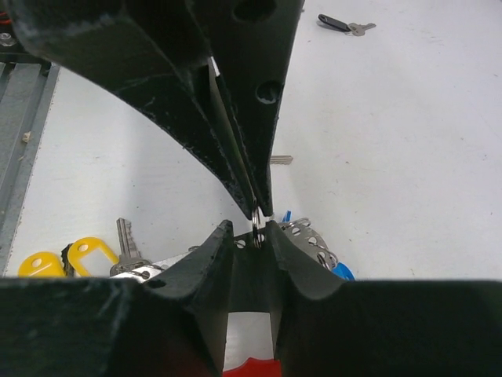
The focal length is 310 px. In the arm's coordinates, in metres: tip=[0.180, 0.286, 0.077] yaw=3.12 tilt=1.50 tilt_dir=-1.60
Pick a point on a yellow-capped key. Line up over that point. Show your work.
Yellow-capped key: pixel (44, 263)
Where the gripper would land: (249, 226)
Offset right in the image: about -0.118 m
Offset up in the image: about -0.003 m
Image right, in the arm's axes = (cos(yaw), sin(yaw)) = (cos(3.12), sin(3.12)) = (-1.000, 0.022)
Image up, in the arm's axes = (-sin(yaw), cos(yaw)) = (-0.022, -1.000)
Move = offset right * image right + offset up * image up = -0.118 * (-1.000, 0.022) + (-0.003) * (-0.022, -1.000) = (0.118, 0.000) m
Target = tip + move = (0.180, 0.286) + (0.118, 0.000) = (0.298, 0.286) m
Distance to move = sqrt(0.118^2 + 0.000^2) = 0.118 m
Lined up before the move (within 0.02 m)? 0.118 >= 0.02, so no
